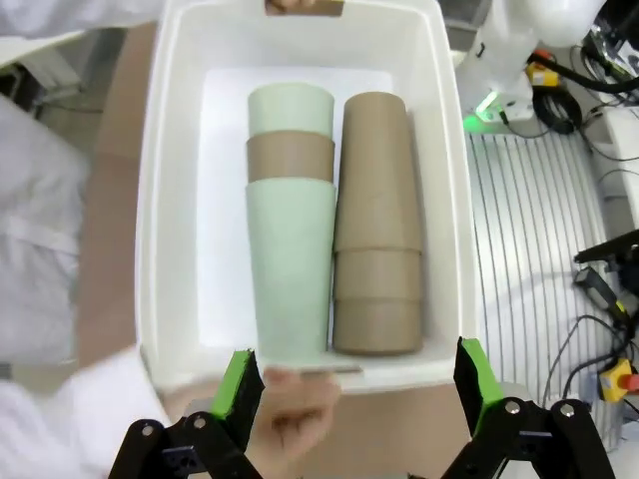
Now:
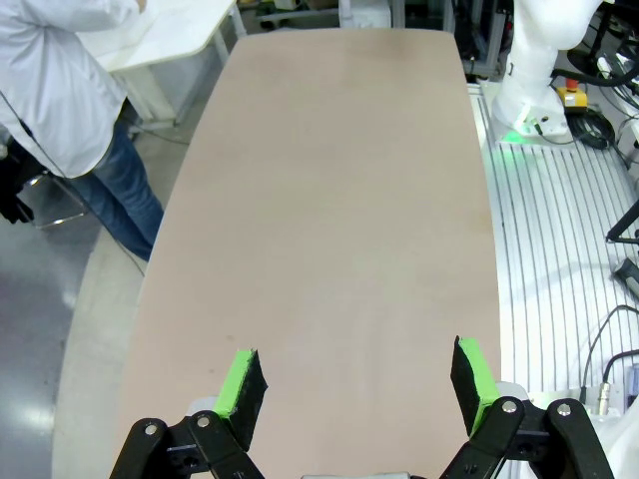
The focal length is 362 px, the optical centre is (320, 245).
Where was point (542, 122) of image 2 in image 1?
[507, 107]
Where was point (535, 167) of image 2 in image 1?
[497, 160]
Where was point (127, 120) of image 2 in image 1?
[30, 94]
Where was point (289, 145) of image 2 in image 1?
hidden
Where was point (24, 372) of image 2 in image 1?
out of view
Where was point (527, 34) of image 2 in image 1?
[508, 14]
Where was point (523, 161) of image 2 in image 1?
[484, 153]
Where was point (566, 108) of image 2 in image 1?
[533, 88]
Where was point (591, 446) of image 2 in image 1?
on the gripper
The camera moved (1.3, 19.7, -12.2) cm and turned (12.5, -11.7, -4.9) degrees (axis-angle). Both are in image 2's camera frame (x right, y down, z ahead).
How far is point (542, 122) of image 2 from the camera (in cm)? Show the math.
Same point in image 1: (507, 107)
Lens distortion: too large to triangulate
Depth by eye ≈ 77.1 cm
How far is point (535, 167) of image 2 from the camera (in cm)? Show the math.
Same point in image 1: (497, 160)
Lens distortion: too large to triangulate
Depth by eye ≈ 76.8 cm
